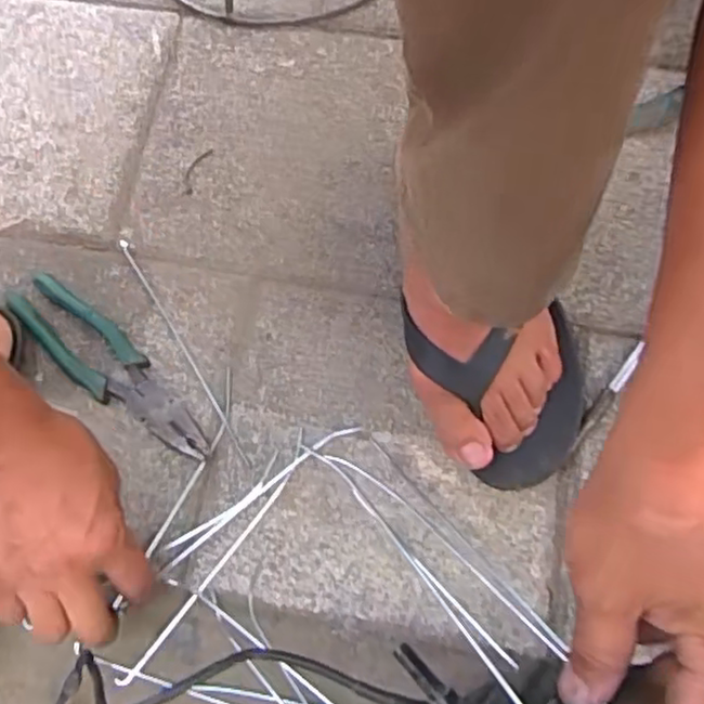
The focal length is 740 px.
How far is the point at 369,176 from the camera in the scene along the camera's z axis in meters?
0.62

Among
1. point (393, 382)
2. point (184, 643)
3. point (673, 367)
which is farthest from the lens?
point (393, 382)

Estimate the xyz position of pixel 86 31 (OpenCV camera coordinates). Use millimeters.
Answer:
(-246, -296, 679)

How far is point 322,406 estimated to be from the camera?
1.818ft

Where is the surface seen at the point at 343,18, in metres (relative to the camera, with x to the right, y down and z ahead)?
(-0.008, -0.302, 0.682)

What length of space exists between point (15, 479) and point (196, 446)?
6.19 inches

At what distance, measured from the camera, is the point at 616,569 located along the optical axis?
318 mm

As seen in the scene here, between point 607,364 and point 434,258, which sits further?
point 607,364

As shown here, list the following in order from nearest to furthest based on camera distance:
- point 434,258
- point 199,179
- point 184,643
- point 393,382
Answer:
1. point 434,258
2. point 184,643
3. point 393,382
4. point 199,179

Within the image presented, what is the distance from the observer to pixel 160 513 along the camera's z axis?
0.53m

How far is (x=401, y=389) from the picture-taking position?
559 millimetres

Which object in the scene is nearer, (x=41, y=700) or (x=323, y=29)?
(x=41, y=700)

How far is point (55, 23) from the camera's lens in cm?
68.3

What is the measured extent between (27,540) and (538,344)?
0.36 meters

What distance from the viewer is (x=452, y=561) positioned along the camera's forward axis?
20.14 inches

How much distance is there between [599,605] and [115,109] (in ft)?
1.83

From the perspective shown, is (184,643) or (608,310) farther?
(608,310)

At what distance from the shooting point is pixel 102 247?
0.61 metres

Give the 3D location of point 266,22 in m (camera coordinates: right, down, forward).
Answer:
(-0.078, -0.302, 0.683)

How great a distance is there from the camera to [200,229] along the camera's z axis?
612 mm

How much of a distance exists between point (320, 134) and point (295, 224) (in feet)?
0.29

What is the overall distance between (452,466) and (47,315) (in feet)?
1.11

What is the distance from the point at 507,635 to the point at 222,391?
265 millimetres
